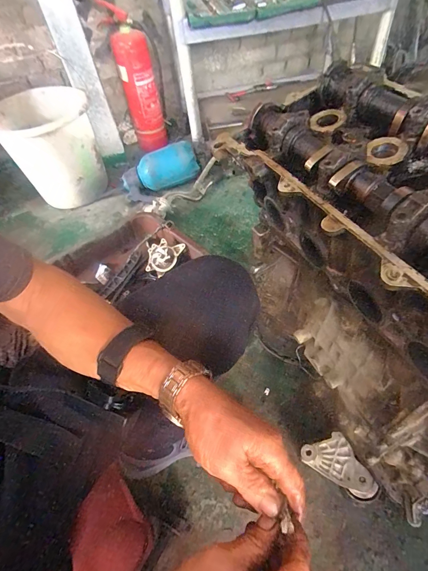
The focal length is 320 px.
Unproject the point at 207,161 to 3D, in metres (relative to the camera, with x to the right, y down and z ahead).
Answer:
(-0.017, -0.443, 1.177)

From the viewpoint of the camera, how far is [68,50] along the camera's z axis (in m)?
1.15

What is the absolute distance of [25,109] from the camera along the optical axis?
114.9cm

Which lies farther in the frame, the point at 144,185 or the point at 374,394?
the point at 144,185

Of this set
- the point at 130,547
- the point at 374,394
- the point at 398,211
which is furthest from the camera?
the point at 130,547

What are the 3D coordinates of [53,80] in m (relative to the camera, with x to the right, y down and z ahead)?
(-0.581, -0.741, 1.237)

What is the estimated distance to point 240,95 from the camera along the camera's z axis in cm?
136.5

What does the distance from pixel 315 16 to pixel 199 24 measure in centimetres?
32.3

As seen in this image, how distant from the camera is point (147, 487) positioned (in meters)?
0.58

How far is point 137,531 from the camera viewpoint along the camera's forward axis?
0.52m

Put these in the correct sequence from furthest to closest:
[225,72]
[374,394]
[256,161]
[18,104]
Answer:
[225,72] > [18,104] > [374,394] > [256,161]

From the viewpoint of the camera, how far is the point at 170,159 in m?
1.20

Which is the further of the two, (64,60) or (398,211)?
(64,60)

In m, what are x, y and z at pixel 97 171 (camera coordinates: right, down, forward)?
(-0.415, -0.407, 1.196)

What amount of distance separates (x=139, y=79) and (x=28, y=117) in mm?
463

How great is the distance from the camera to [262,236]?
499 millimetres

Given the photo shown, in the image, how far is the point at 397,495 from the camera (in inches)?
17.60

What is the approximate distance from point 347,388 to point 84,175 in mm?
1086

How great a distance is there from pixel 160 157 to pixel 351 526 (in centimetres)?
118.9

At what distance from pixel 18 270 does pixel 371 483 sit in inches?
24.20

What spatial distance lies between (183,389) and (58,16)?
1.33 meters

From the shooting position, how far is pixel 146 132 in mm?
1434

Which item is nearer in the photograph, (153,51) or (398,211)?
(398,211)
